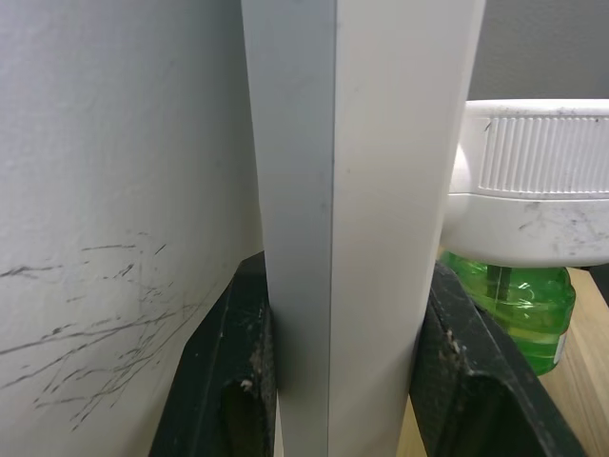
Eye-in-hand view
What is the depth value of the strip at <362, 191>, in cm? 5.4 cm
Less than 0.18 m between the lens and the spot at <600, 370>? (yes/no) no
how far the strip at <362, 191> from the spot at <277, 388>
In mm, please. 45 mm
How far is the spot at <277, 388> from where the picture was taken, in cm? 7.5 cm
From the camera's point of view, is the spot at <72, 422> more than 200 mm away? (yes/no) no
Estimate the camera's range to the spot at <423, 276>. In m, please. 0.062 m
